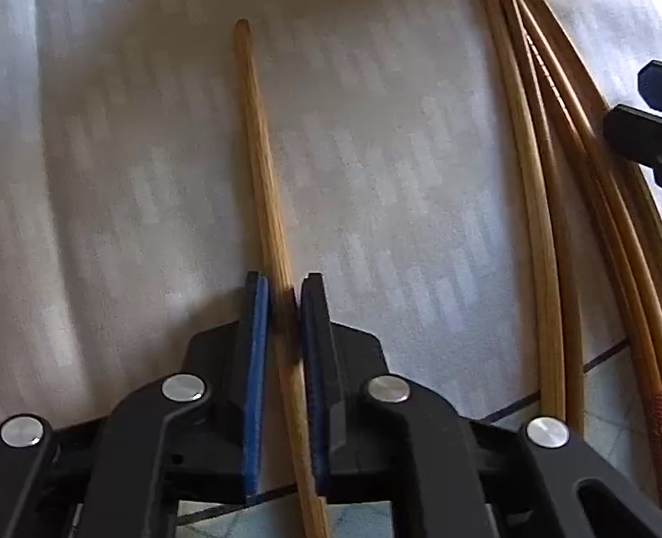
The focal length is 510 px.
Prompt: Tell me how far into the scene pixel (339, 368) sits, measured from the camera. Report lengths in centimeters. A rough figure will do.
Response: 9 centimeters

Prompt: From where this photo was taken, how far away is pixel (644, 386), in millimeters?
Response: 151 millimeters

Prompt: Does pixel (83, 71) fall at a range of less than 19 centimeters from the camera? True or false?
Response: True

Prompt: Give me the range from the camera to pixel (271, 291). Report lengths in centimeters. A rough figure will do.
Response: 13 centimeters

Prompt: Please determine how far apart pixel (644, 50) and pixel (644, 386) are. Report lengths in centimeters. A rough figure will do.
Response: 12 centimeters

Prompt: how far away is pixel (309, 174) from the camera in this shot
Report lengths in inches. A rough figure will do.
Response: 5 inches

